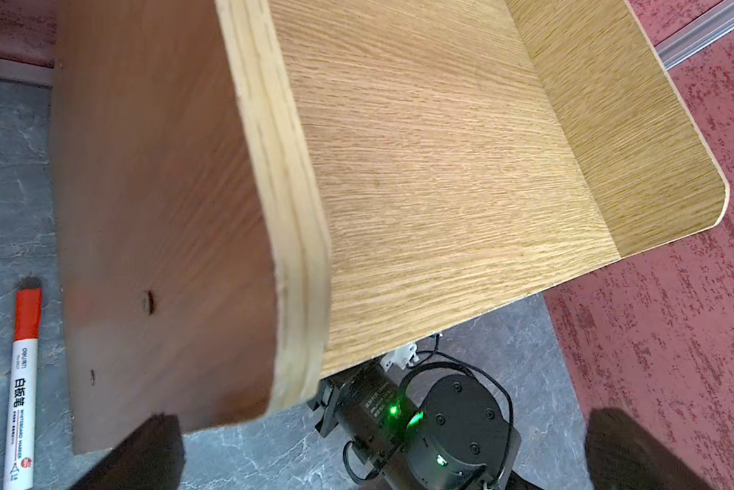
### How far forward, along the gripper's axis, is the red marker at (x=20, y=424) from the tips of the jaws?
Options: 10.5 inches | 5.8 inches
5.8 inches

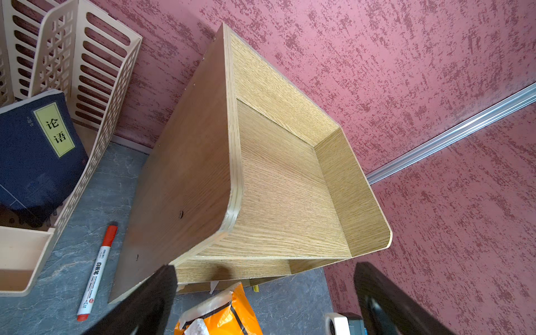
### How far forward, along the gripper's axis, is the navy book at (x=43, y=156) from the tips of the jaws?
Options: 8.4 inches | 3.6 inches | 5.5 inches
8.4 inches

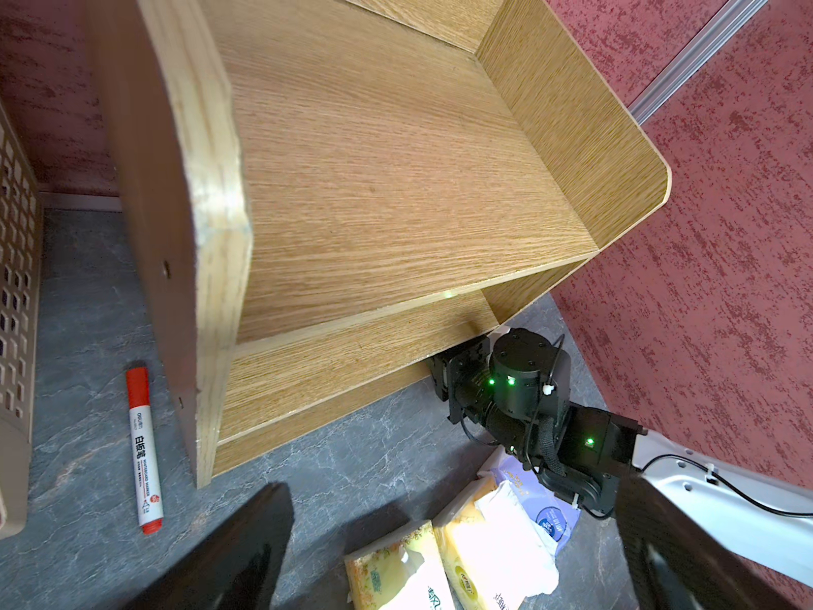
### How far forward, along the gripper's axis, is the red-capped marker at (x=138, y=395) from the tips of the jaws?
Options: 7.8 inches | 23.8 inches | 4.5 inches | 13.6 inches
7.8 inches

